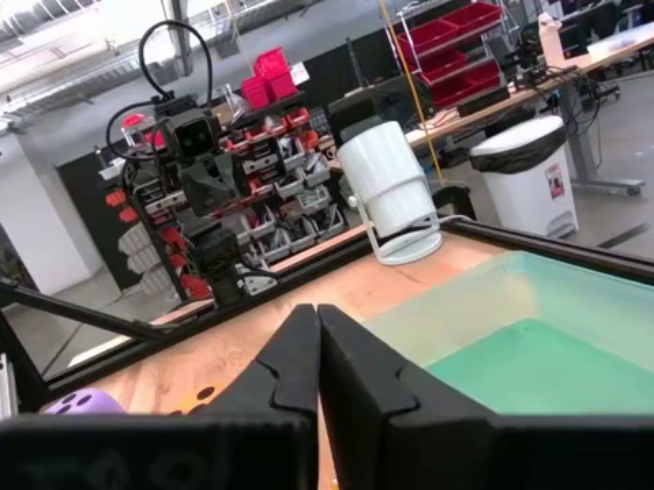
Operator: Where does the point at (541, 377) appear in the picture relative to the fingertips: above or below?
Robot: The point at (541, 377) appears below the fingertips in the picture.
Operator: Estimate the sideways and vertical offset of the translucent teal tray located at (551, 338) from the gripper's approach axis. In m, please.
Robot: Shift 0.227 m right and 0.148 m down.
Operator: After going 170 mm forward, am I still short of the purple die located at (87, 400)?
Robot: Yep.
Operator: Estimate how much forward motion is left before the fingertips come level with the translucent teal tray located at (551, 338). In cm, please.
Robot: Something like 23.1 cm.
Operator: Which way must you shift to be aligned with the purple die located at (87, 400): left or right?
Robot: Easy: left.
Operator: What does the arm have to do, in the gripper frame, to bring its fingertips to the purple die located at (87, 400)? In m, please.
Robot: Go 0.207 m left, 0.258 m down and 0.283 m forward.
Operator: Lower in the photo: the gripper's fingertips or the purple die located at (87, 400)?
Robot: In the photo, the purple die located at (87, 400) appears lower than the gripper's fingertips.
